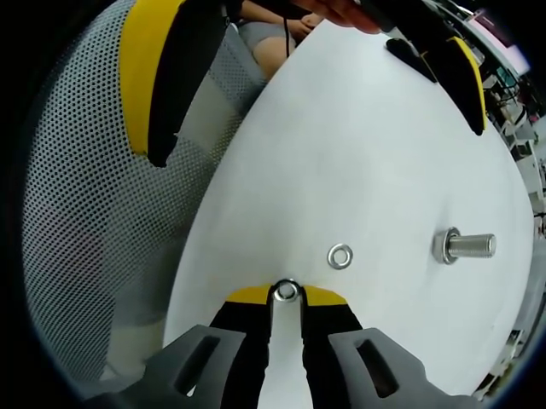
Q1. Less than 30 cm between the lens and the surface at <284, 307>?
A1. Yes.

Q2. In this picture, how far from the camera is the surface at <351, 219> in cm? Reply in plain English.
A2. The surface at <351, 219> sits 13.1 cm from the camera.

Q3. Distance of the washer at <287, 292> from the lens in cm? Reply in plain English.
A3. Looking through the camera, the washer at <287, 292> is about 12.4 cm away.

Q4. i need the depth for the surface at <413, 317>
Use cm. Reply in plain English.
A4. Along the camera's viewing axis, the surface at <413, 317> is 11.5 cm out.

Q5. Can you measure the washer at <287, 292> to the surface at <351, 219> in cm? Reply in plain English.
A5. The washer at <287, 292> and the surface at <351, 219> sit about 7.3 cm from each other.

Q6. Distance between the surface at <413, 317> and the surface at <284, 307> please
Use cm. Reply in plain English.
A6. The distance of the surface at <413, 317> from the surface at <284, 307> is about 13.0 cm.

